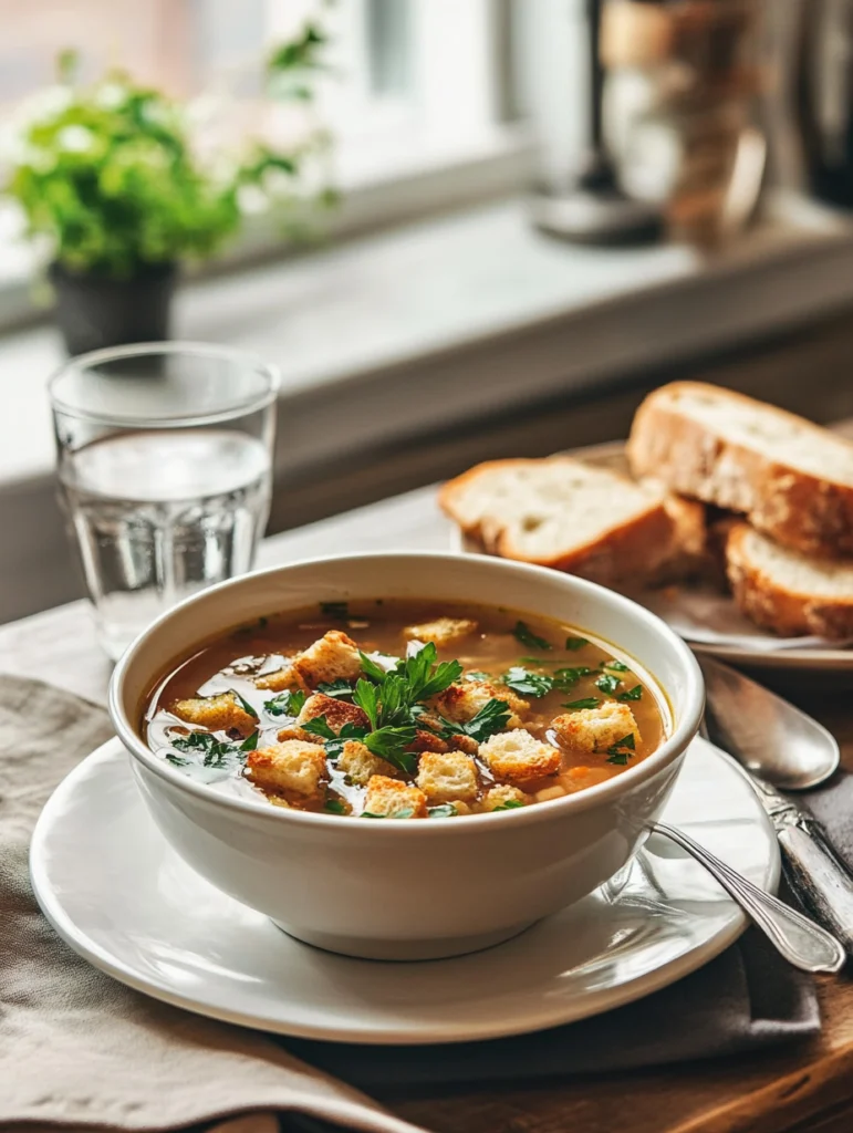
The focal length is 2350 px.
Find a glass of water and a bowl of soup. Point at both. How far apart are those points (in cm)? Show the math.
Glass of water: at (162, 474), depth ~ 82.7 cm
Bowl of soup: at (405, 744), depth ~ 62.9 cm
Gap in the image plane ~ 11.8 cm
Depth gap = 82.7 - 62.9 = 19.8 cm
Total distance = sqrt(gap in the image plane**2 + depth gap**2) = sqrt(11.8**2 + 19.8**2) = 23.0 cm
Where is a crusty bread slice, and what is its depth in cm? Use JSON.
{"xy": [563, 518], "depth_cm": 89.9}
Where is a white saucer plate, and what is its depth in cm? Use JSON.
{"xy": [387, 1000], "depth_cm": 58.7}
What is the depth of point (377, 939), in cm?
59.8
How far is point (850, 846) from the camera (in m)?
0.671
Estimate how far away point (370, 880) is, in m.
0.577
